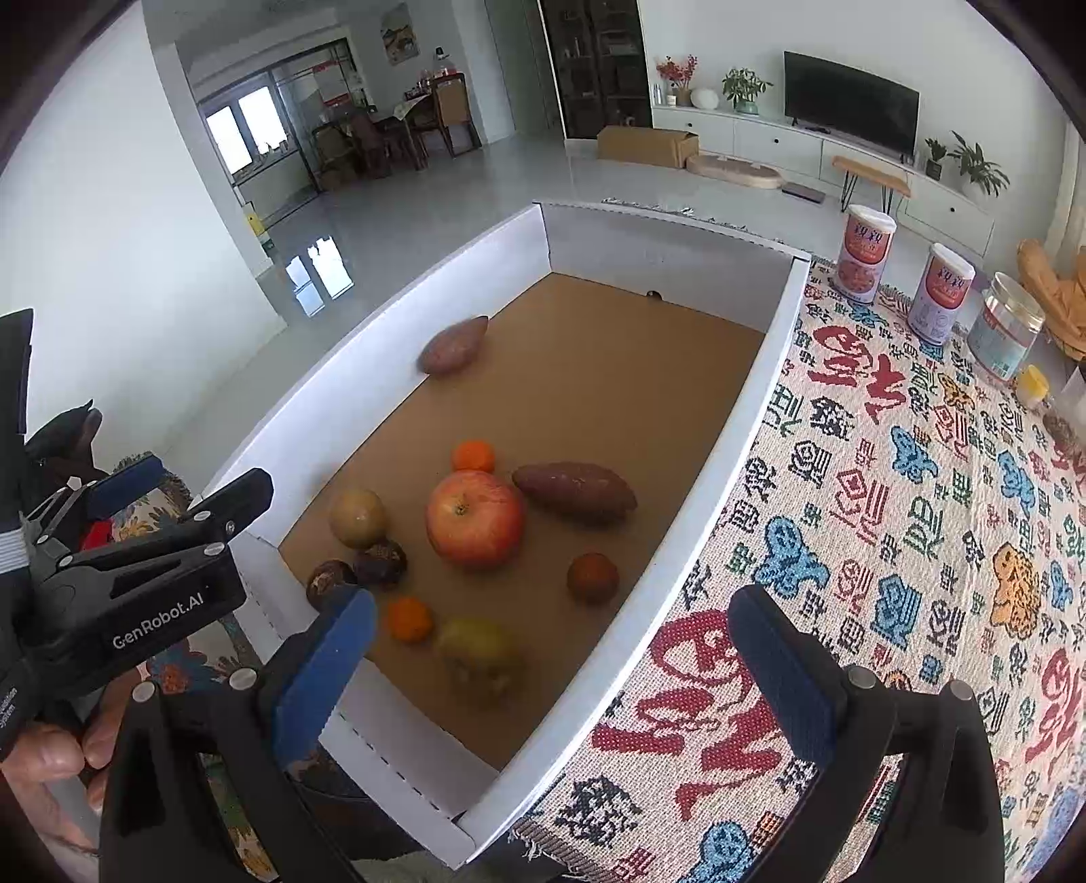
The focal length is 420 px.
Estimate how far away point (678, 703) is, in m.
0.215
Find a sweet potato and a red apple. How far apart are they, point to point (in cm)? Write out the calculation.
Sweet potato: at (574, 490), depth ≈ 26.5 cm
Red apple: at (474, 517), depth ≈ 24.7 cm
Gap in the image plane ≈ 6.3 cm
Depth gap = 26.5 − 24.7 = 1.8 cm
Distance = √(gap in the image plane² + depth gap²) = √(6.3² + 1.8²) = 6.6 cm
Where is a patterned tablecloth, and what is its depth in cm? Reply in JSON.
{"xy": [882, 510], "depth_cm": 25.2}
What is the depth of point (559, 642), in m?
0.247
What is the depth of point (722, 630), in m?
0.235
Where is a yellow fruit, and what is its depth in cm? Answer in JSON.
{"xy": [478, 652], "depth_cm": 21.3}
